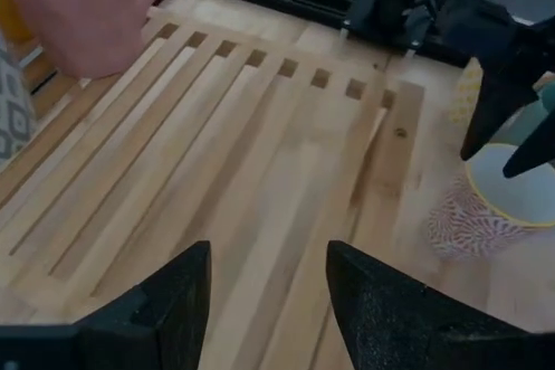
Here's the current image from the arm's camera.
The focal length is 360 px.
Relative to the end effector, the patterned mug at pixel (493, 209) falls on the right.
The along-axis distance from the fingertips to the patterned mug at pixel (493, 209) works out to eighteen centimetres.
